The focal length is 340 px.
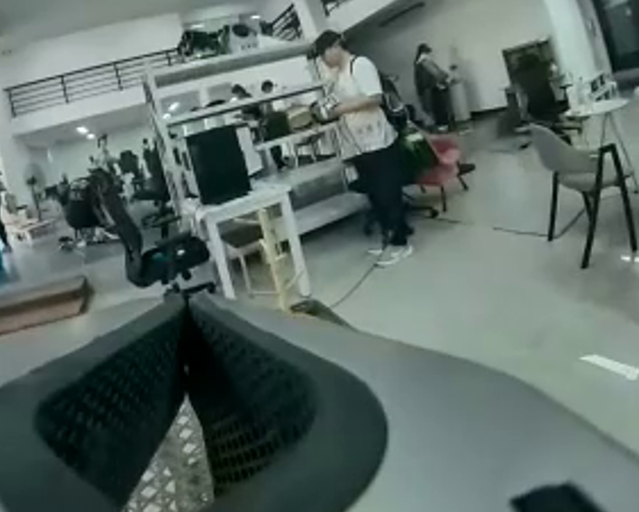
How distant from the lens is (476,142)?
5.013 m

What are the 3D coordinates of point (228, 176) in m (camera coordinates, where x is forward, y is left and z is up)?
(2.092, 0.557, 0.485)

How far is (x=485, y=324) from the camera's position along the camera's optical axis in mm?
1834

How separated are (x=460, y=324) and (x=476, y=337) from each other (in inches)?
5.34

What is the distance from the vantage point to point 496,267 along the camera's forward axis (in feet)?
7.359

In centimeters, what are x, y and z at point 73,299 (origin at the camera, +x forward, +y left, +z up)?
(256.8, 203.2, -51.5)

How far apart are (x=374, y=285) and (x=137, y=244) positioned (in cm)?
157.2

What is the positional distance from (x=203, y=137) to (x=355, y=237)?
5.521 feet

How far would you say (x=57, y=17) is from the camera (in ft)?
6.636

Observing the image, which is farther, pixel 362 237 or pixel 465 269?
pixel 362 237

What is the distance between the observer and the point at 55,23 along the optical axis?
2043 millimetres

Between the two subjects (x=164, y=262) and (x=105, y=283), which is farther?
(x=105, y=283)

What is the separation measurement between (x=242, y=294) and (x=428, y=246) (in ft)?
4.604

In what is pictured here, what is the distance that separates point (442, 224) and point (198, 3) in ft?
10.388

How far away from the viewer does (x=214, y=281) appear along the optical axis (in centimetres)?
274.4

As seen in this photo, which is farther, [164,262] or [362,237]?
[362,237]

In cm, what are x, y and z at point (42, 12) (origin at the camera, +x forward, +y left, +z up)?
(191.0, 249.7, 215.4)

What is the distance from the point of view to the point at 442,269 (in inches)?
94.15

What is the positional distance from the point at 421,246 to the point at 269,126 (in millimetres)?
1607

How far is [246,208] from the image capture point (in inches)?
81.71

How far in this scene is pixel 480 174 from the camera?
3.867 metres
